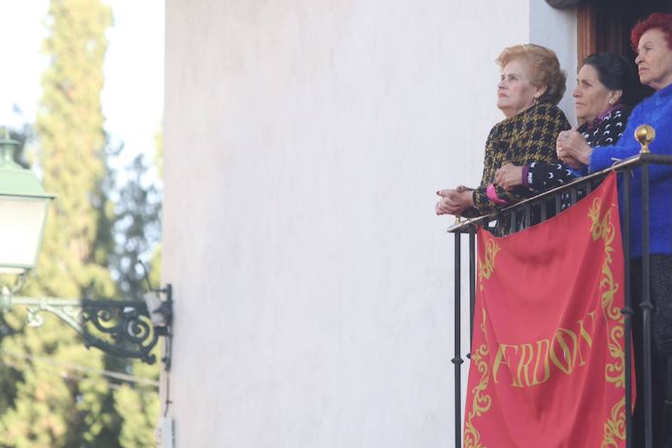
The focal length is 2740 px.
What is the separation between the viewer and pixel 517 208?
1059 cm

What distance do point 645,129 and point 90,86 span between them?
31699 mm

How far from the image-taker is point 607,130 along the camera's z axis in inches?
399

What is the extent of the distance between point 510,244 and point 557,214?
420 mm

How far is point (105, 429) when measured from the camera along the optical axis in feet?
123

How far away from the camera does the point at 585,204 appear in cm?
972

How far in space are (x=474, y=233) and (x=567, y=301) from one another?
160 cm

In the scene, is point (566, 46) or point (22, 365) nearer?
point (566, 46)

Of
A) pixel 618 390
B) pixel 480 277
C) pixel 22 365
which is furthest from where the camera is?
pixel 22 365

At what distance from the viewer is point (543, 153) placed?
10.6 m

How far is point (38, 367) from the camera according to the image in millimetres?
37027

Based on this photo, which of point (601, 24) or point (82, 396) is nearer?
point (601, 24)

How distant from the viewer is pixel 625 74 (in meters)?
10.4

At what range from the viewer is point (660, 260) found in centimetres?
954

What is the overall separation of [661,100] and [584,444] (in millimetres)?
1348

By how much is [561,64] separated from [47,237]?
89.4 feet

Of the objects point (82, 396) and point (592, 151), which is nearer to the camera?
point (592, 151)

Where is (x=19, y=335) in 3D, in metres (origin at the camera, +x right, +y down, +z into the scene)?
(-4.35, 1.54, 37.71)

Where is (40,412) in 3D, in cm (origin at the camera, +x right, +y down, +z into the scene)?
(-397, 254, 3682)

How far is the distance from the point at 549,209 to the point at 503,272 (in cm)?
30

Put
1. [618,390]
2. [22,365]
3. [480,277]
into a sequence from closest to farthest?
[618,390] < [480,277] < [22,365]

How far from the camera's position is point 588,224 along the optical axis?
9.65m

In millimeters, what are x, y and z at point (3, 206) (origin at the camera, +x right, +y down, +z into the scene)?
(-2148, -114, 17675)
